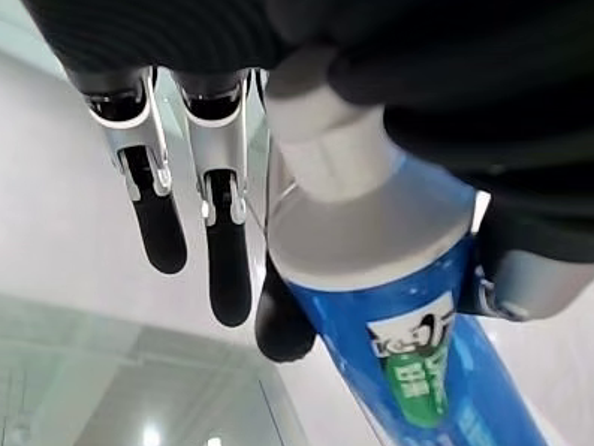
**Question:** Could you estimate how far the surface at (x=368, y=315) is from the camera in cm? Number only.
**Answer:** 10.4

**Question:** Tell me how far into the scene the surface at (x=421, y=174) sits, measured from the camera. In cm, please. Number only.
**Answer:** 9.7

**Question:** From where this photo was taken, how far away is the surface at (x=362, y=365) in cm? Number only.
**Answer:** 11.9

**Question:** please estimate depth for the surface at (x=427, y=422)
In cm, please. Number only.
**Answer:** 13.2

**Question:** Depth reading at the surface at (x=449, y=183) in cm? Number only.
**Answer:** 9.7

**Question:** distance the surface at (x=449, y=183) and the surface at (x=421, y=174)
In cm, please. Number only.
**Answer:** 0.6

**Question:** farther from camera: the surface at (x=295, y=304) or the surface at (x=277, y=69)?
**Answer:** surface at (x=295, y=304)

